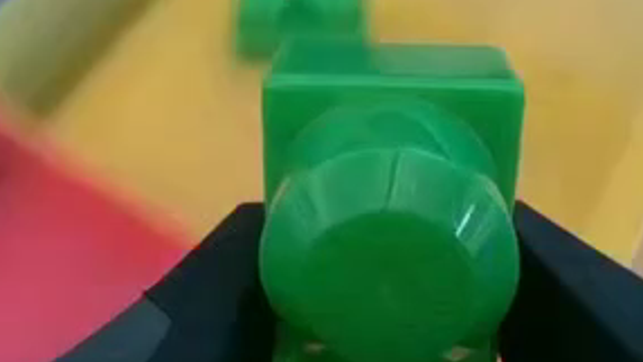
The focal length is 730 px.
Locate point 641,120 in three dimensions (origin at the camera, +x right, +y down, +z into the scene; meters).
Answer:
(0.146, -0.028, 0.330)

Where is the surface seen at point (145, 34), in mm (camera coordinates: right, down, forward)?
(-85, -71, 347)

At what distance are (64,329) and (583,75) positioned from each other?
0.835 feet

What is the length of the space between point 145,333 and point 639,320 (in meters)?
0.047

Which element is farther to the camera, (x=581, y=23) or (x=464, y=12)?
(x=464, y=12)

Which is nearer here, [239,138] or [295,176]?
[295,176]

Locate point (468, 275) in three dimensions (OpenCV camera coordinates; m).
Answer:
(0.015, 0.010, 0.076)

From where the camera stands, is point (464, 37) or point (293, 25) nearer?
point (293, 25)

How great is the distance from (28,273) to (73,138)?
0.062 m

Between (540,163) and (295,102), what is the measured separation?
255 millimetres

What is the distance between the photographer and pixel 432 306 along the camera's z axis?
0.077 metres

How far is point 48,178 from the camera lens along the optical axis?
0.907 ft

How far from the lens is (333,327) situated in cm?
7.8

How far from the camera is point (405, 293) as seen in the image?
76 mm

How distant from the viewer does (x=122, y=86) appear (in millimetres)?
337

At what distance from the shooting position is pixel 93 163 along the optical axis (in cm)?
32.2

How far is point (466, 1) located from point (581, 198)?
4.15 inches

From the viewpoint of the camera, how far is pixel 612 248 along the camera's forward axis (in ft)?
0.919

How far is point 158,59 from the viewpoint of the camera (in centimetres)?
34.2

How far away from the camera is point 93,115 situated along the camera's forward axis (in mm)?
331

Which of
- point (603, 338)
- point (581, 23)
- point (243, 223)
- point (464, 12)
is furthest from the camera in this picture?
point (464, 12)

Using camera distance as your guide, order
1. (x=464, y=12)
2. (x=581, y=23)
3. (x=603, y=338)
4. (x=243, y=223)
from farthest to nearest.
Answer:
1. (x=464, y=12)
2. (x=581, y=23)
3. (x=243, y=223)
4. (x=603, y=338)
